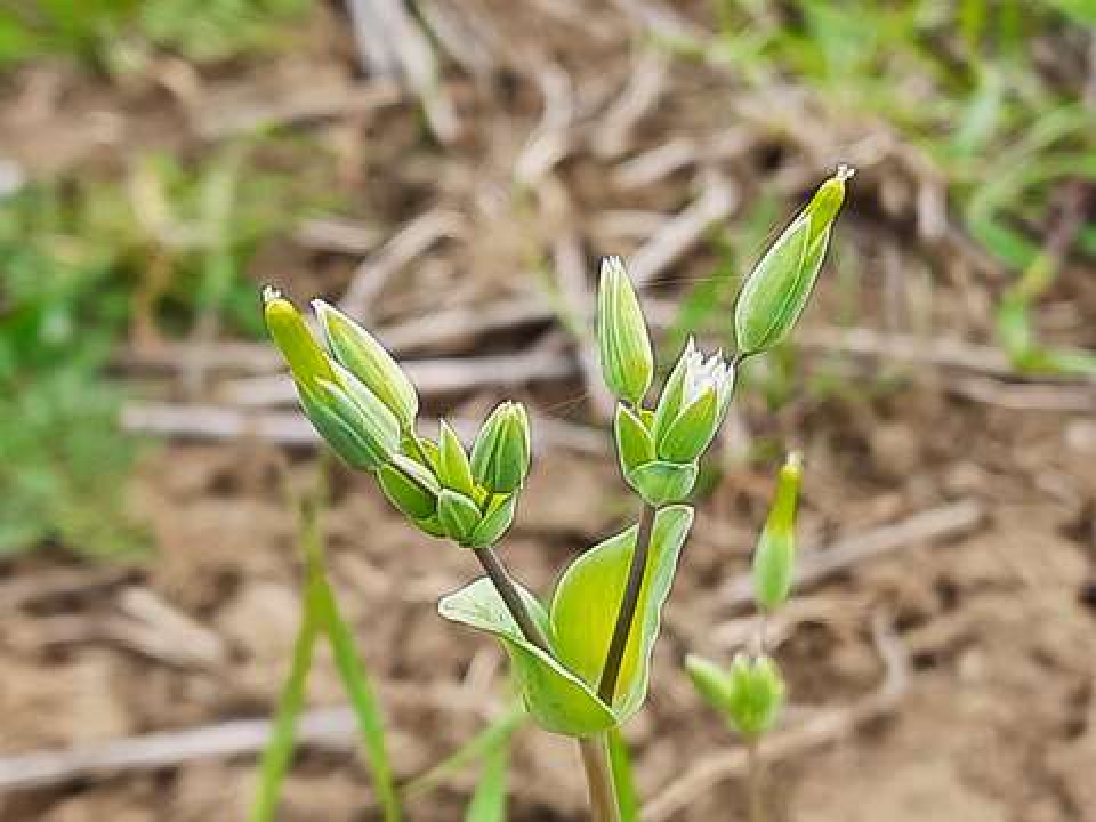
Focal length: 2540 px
From the viewpoint of this photo, the cluster of buds at column 770, row 592 is 198 millimetres away.
From the viewpoint of this photo, the plant stem at column 626, row 606 is 169 millimetres away.
From the viewpoint of this photo, the leaf at column 603, row 599 is 181 millimetres away.
From the viewpoint of this photo, the green flower bud at column 788, row 270 is 166 millimetres away.
From the viewpoint of this photo, the green grass blade at column 469, row 752 is 220 millimetres away.
From the viewpoint of this photo, the spot at column 414, row 466 is 162 millimetres away.
The green grass blade at column 469, row 752 and the leaf at column 603, row 599 are 44 millimetres apart.
Between the spot at column 405, row 448 and the spot at column 919, row 633, the one closer to the camera is the spot at column 405, row 448.
